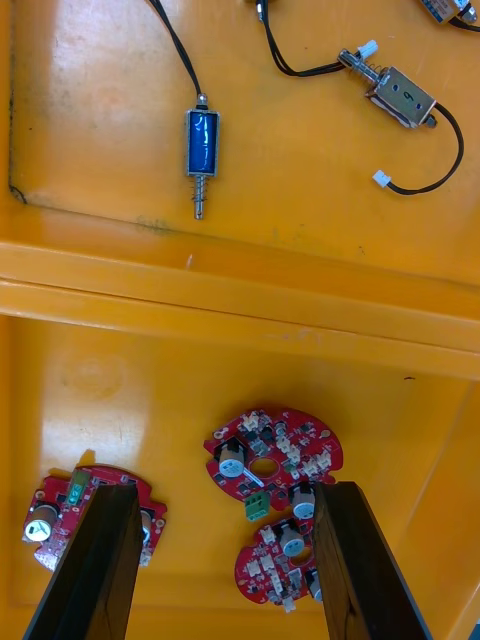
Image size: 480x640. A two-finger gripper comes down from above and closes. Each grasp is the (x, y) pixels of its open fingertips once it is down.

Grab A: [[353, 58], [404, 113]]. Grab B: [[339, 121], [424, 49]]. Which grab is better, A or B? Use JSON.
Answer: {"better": "B", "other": "too_narrow"}

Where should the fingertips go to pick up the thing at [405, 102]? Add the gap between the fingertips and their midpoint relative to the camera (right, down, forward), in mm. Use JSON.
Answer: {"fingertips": [[352, 117], [407, 54]], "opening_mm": 39, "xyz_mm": [75, -113, 196]}

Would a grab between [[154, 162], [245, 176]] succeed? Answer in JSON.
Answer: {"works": true}

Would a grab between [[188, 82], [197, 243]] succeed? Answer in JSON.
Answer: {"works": false, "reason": "blocked"}

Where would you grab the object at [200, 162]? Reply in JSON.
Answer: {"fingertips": [[164, 165], [236, 170]]}

